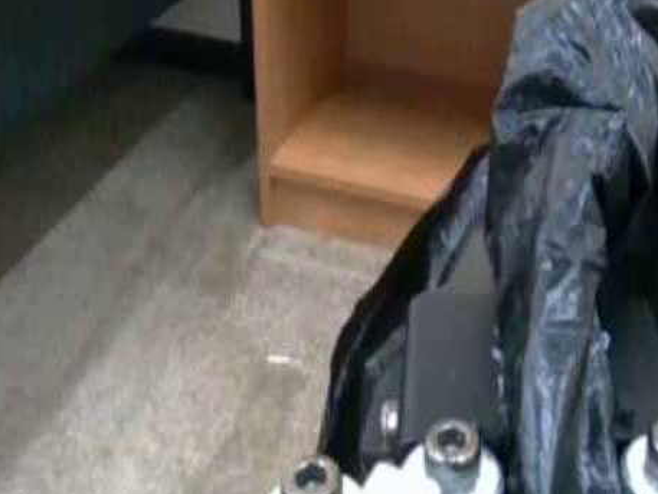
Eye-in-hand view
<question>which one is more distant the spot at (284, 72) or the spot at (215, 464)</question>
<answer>the spot at (284, 72)</answer>
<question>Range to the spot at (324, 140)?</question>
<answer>929 mm</answer>
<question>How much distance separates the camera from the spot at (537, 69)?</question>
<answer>116 mm</answer>
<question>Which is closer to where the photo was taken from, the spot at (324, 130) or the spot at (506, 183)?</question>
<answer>the spot at (506, 183)</answer>
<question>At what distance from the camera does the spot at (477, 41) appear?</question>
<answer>1047 mm</answer>
